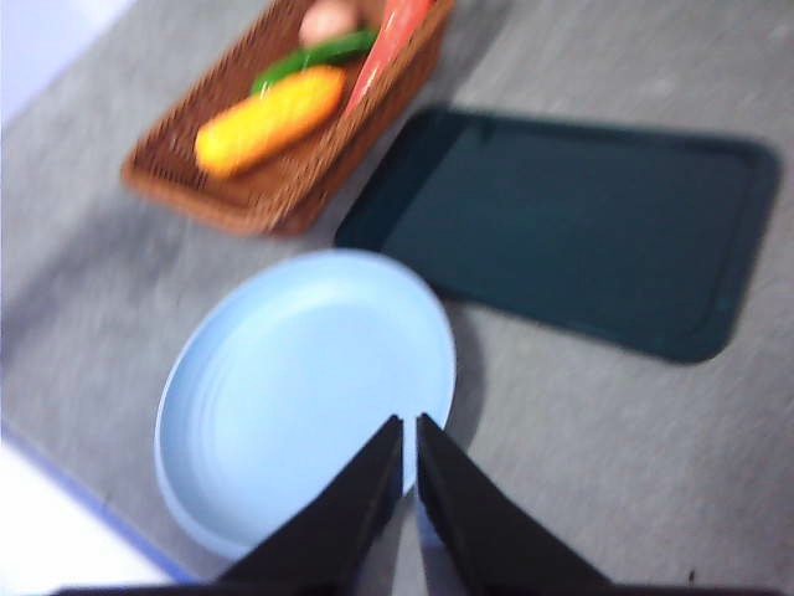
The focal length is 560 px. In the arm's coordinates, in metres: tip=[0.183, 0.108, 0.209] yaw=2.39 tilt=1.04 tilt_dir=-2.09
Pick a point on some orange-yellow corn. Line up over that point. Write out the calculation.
Orange-yellow corn: pixel (269, 119)
Where the gripper would land: (548, 580)
Offset right in the image ≈ -0.164 m
Offset up in the image ≈ 0.330 m
Image right, in the arm's axes = (cos(yaw), sin(yaw)) = (cos(2.39), sin(2.39)) = (-0.731, 0.683)
Image up, in the arm's axes = (-sin(yaw), cos(yaw)) = (-0.683, -0.731)
Move = offset right × image right + offset up × image up = -0.164 × (-0.731, 0.683) + 0.330 × (-0.683, -0.731) = (-0.106, -0.353) m
Goal = tip + move = (0.183, 0.108) + (-0.106, -0.353) = (0.077, -0.245) m
Distance to move = √((-0.106)² + (-0.353)²) = 0.369 m
Lined up before moving (within 0.02 m)? 0.369 ≥ 0.02, so no
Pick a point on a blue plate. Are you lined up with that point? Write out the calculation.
Blue plate: pixel (304, 386)
Where the gripper would land: (548, 580)
Offset right in the image ≈ -0.141 m
Offset up in the image ≈ 0.119 m
Image right, in the arm's axes = (cos(yaw), sin(yaw)) = (cos(2.39), sin(2.39)) = (-0.731, 0.683)
Image up, in the arm's axes = (-sin(yaw), cos(yaw)) = (-0.683, -0.731)
Move = offset right × image right + offset up × image up = -0.141 × (-0.731, 0.683) + 0.119 × (-0.683, -0.731) = (0.022, -0.183) m
Goal = tip + move = (0.183, 0.108) + (0.022, -0.183) = (0.205, -0.075) m
Distance to move = √(0.022² + (-0.183)²) = 0.184 m
Lined up (within 0.02 m)? 0.184 ≥ 0.02, so no
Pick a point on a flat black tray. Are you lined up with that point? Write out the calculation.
Flat black tray: pixel (583, 222)
Where the gripper would land: (548, 580)
Offset right in the image ≈ 0.052 m
Offset up in the image ≈ 0.199 m
Image right, in the arm's axes = (cos(yaw), sin(yaw)) = (cos(2.39), sin(2.39)) = (-0.731, 0.683)
Image up, in the arm's axes = (-sin(yaw), cos(yaw)) = (-0.683, -0.731)
Move = offset right × image right + offset up × image up = 0.052 × (-0.731, 0.683) + 0.199 × (-0.683, -0.731) = (-0.174, -0.110) m
Goal = tip + move = (0.183, 0.108) + (-0.174, -0.110) = (0.009, -0.002) m
Distance to move = √((-0.174)² + (-0.110)²) = 0.206 m
Lined up (within 0.02 m)? 0.206 ≥ 0.02, so no
